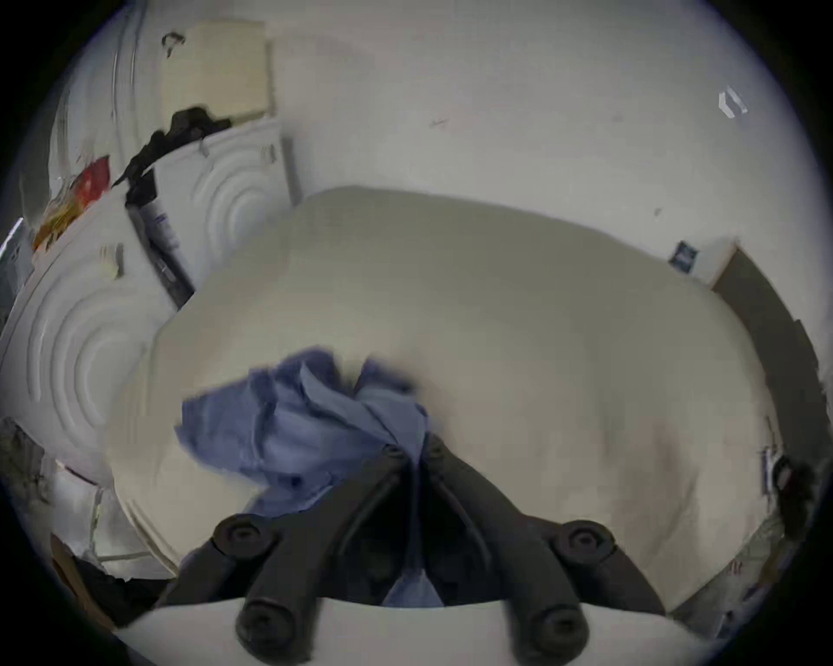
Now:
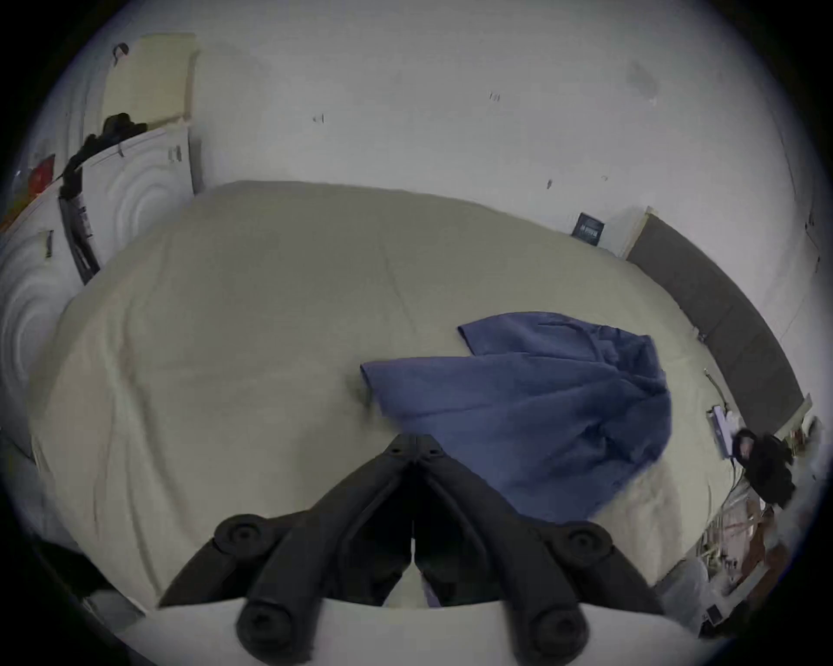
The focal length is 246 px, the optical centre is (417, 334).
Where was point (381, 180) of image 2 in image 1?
[503, 197]
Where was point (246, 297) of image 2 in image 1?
[475, 365]
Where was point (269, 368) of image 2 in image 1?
[535, 448]
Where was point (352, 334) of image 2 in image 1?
[583, 408]
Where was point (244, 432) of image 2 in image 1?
[530, 508]
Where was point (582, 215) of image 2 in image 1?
[681, 243]
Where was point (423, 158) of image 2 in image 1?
[546, 179]
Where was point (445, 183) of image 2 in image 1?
[565, 205]
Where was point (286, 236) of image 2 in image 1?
[470, 278]
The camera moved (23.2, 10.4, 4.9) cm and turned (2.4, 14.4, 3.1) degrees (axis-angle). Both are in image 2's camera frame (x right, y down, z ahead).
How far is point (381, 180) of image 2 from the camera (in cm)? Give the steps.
Match in image 1: (503, 197)
Lens distortion: too large to triangulate
Depth by eye ≈ 84.9 cm
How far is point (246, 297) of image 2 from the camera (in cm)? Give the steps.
Match in image 1: (475, 365)
Lens distortion: too large to triangulate
Depth by eye ≈ 28.2 cm
